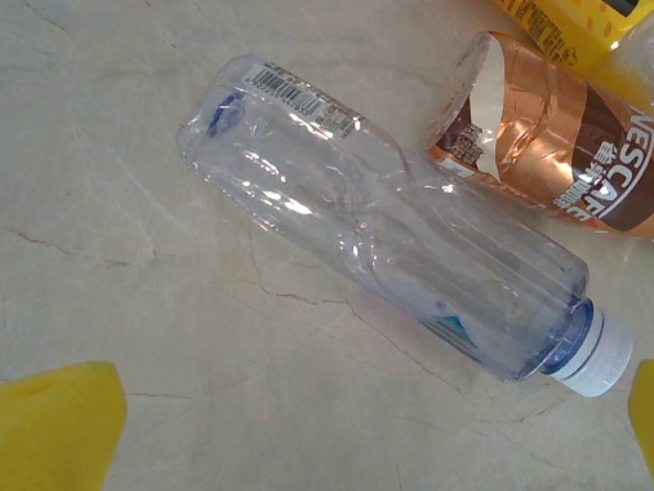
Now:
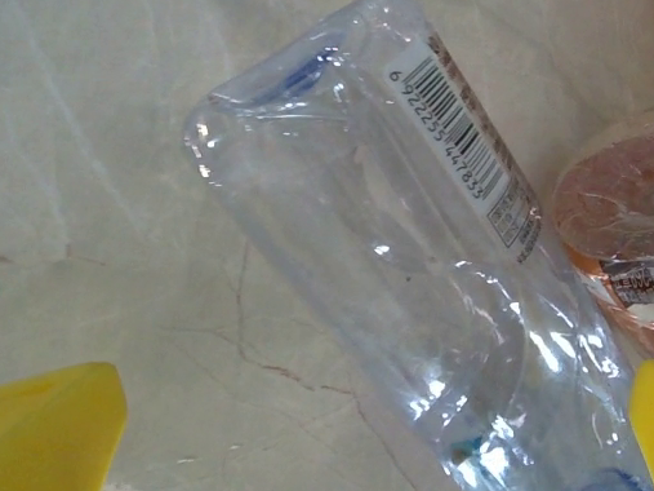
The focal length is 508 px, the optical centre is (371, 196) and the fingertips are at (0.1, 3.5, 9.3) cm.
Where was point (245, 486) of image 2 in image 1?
[291, 375]
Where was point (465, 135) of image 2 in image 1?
[291, 92]
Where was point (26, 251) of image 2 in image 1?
[134, 257]
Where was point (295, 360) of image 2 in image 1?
[299, 287]
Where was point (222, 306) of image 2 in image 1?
[244, 264]
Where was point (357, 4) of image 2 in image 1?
[227, 65]
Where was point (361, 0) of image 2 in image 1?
[228, 63]
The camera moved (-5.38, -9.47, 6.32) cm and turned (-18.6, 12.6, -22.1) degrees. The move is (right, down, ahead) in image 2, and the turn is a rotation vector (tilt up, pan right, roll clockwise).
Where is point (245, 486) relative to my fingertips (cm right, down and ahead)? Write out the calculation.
Same point in image 1: (291, 375)
Lens distortion: small
With the camera's turn undone = (291, 375) rotated by (18.6, -12.6, 22.1) degrees = (146, 147)
Disparity in y = 147 - 486 = -339 px
Pixels from centre = 147 - 196 = -49 px
Depth = (focal length · move down - pixels from centre · move ahead) / disparity = (508 · (-9.47) - (-49) · 6.32) / (-339) = (-4810.76 - (-309.68)) / (-339) = -4501.08 / (-339) = 13.3 cm
Right of the camera = (x - centre x) · depth / focal length = (245 - 371) · 13.3 / 508 = -3.3 cm
Down from the camera = (y - centre y) · depth / focal length = (486 - 196) · 13.3 / 508 = 7.6 cm
From the fingertips = (right, down, depth) - fingertips = (-3.3, 7.6, 13.3) - (0.1, 3.5, 9.3) = (-3.4, 4.1, 4.0) cm
Between the fingers? no
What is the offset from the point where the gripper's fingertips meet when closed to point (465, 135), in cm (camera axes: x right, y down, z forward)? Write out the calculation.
Same point in image 1: (291, 92)
Lens distortion: small
With the camera's turn undone = (291, 92) rotated by (18.6, -12.6, 22.1) degrees = (243, -161)
Disparity in y = -161 - 135 = -296 px
Pixels from centre = -161 - 196 = -357 px
Depth = (focal length · move down - pixels from centre · move ahead) / disparity = (508 · (-9.47) - (-357) · 6.32) / (-296) = (-4810.76 - (-2256.24)) / (-296) = -2554.52 / (-296) = 8.6 cm
Right of the camera = (x - centre x) · depth / focal length = (465 - 371) · 8.6 / 508 = 1.6 cm
Down from the camera = (y - centre y) · depth / focal length = (135 - 196) · 8.6 / 508 = -1.0 cm
From the fingertips = (right, down, depth) - fingertips = (1.6, -1.0, 8.6) - (0.1, 3.5, 9.3) = (1.5, -4.5, -0.7) cm
Between the fingers? no
